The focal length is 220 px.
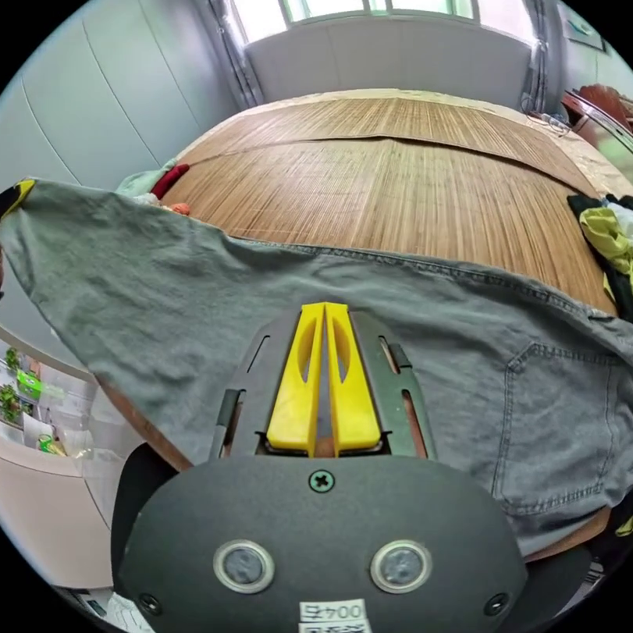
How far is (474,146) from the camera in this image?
0.39 m

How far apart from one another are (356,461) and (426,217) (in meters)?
0.37

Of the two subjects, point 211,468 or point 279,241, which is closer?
point 211,468

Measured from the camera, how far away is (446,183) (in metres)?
0.34

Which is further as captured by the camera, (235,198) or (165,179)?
(165,179)

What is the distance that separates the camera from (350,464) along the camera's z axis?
0.155 feet

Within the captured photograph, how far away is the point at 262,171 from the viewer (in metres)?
0.50

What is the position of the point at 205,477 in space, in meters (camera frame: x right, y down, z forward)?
(-0.030, 0.042, 0.044)

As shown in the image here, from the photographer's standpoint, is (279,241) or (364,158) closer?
(279,241)

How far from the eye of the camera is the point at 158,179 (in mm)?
633

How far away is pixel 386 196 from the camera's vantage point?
0.35 meters

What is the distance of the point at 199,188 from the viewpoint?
1.860 ft

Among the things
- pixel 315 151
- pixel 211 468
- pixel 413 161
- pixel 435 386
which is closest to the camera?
pixel 211 468

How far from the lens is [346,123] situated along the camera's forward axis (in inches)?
22.23

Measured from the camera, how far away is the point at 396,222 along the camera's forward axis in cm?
31.6

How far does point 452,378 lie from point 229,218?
48.7 centimetres

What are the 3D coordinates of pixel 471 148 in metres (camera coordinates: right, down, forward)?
(0.402, -0.448, 0.384)

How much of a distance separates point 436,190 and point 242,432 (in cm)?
46.0

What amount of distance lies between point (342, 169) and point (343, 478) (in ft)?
1.73

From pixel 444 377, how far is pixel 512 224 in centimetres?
32.2

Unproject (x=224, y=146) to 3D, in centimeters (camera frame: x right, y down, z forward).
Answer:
(-40.6, -72.9, 73.1)

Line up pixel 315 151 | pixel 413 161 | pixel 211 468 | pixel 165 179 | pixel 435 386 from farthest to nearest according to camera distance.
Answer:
1. pixel 165 179
2. pixel 315 151
3. pixel 413 161
4. pixel 435 386
5. pixel 211 468

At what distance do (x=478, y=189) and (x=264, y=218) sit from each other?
0.43 meters
